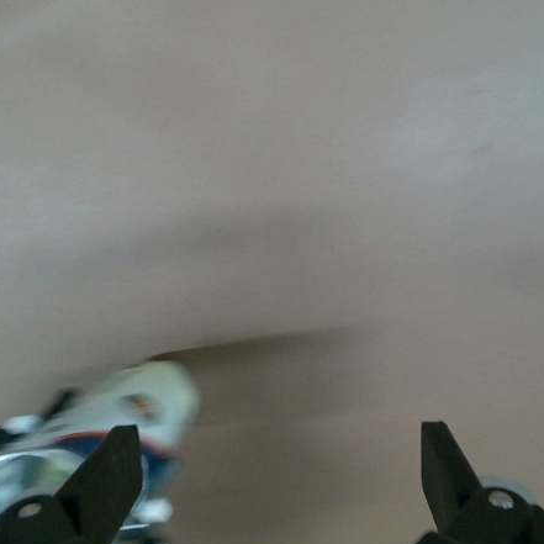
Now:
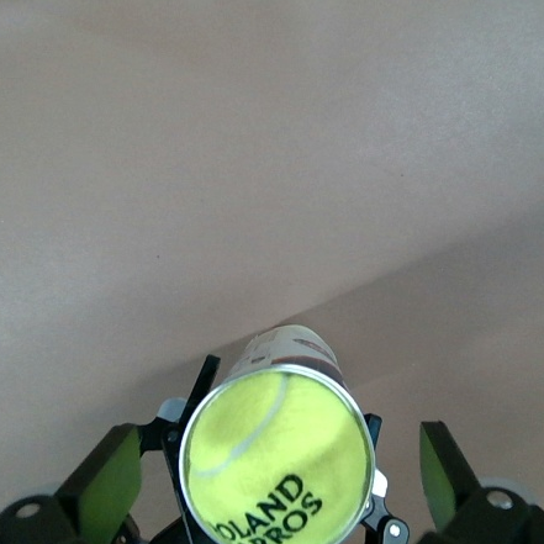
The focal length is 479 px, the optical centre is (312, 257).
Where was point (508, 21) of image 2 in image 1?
[418, 136]
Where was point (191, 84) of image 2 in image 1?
[118, 129]
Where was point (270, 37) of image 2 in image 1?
[196, 103]
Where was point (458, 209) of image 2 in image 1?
[334, 295]
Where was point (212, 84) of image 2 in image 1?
[137, 134]
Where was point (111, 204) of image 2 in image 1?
[31, 218]
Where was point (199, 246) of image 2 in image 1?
[100, 272]
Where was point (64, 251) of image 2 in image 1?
out of view
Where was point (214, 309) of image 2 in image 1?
[103, 329]
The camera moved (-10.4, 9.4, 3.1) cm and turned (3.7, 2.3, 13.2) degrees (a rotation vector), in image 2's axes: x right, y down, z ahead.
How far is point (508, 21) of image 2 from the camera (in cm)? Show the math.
Match in image 1: (418, 136)
Lens distortion: small
Without the rotation = (418, 136) rotated by (-3.7, -2.3, -13.2) degrees = (371, 151)
Parallax in x = 371 - 508 = -137 px
Pixels from centre = 371 - 312 = 59 px
Depth = (focal length * move right - pixels from centre * move ahead) / parallax = (479 * (-10.4) - 59 * 3.1) / (-137) = (-4981.6 - 182.9) / (-137) = -5164.5 / (-137) = 37.7 cm
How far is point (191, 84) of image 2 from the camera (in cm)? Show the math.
Match in image 1: (118, 129)
Lens distortion: small
Without the rotation = (118, 129) rotated by (-3.7, -2.3, -13.2) degrees = (77, 209)
Parallax in y = 209 - 84 = 125 px
Pixels from centre = 209 - 257 = -48 px
Depth = (focal length * move down - pixels from centre * move ahead) / parallax = (479 * 9.4 - (-48) * 3.1) / 125 = (4502.6 - (-148.8)) / 125 = 4651.4 / 125 = 37.2 cm
